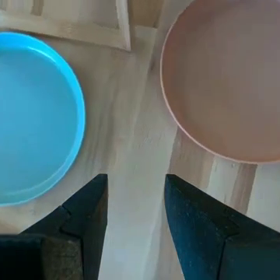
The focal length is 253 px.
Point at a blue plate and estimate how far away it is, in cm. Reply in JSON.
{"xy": [2, 128], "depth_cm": 28.8}
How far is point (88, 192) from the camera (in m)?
0.084
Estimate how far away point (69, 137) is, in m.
0.279
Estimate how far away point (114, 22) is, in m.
0.280
